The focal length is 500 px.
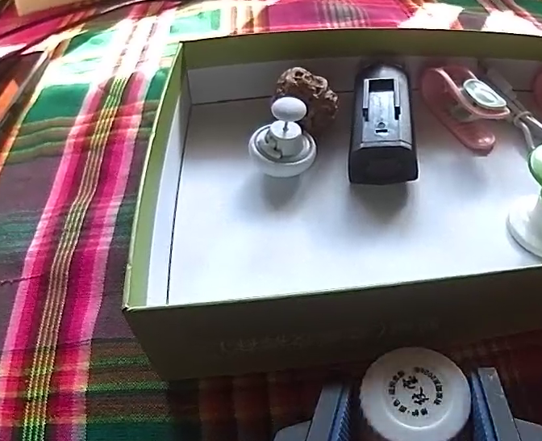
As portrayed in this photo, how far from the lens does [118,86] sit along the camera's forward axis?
0.860ft

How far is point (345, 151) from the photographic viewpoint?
0.21 meters

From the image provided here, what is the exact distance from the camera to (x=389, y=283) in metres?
0.11

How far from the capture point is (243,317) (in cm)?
11.8

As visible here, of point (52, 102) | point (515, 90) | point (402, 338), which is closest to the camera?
point (402, 338)

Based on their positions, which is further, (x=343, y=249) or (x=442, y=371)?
(x=343, y=249)

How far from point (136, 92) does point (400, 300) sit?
19.4cm

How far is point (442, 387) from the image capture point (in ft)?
0.34

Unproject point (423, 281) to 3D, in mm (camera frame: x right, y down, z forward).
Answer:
(36, 14, 112)

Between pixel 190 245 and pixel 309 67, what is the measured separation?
0.11 m

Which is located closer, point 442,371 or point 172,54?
point 442,371

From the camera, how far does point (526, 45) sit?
0.22 m

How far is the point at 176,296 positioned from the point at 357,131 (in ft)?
0.30

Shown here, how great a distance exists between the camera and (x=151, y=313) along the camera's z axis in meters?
0.12

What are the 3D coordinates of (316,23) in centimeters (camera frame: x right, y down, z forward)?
(2.4, -12.7, 30.4)

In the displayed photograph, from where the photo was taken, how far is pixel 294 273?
0.538 ft

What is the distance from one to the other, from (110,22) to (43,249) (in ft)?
0.72

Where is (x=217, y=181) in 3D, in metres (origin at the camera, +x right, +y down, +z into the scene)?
(-0.022, -0.015, 0.198)

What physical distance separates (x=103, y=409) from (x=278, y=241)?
82 millimetres

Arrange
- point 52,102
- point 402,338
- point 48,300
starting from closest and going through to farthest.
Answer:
point 402,338, point 48,300, point 52,102

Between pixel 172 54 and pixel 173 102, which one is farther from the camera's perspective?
pixel 172 54

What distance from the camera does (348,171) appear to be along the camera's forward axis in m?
0.19

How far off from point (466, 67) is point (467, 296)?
15.2 cm
